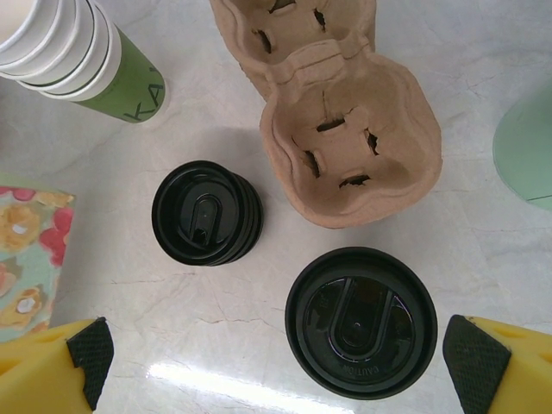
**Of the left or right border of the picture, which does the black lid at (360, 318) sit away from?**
left

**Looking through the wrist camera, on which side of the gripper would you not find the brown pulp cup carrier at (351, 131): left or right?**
left

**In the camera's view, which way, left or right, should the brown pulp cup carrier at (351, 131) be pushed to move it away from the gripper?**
right

